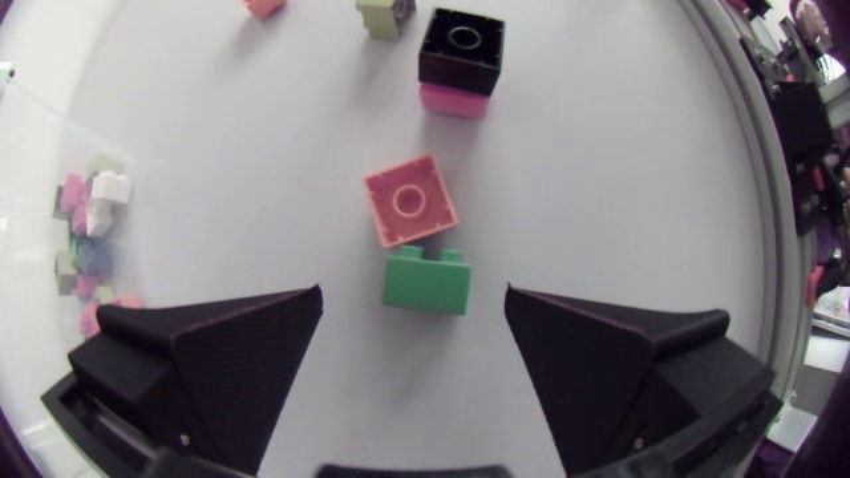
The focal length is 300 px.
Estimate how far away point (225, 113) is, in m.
0.167
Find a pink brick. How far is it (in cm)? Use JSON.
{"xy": [405, 190], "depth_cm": 12.4}
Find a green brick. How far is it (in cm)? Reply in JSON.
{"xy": [426, 284], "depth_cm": 10.3}
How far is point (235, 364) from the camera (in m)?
0.052
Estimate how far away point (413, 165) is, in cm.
12.3
